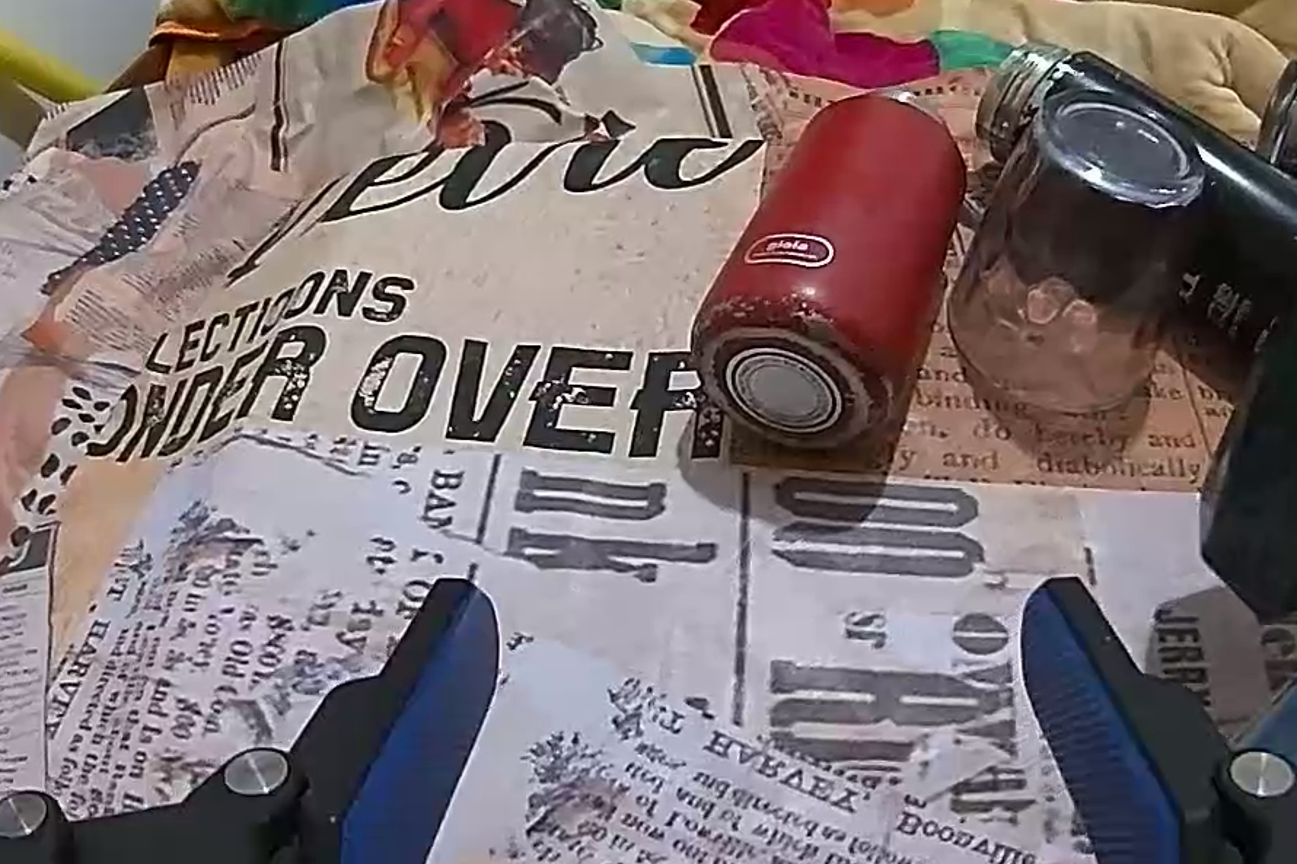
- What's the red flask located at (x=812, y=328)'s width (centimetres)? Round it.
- 6 centimetres
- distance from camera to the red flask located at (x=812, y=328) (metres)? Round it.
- 0.22 metres
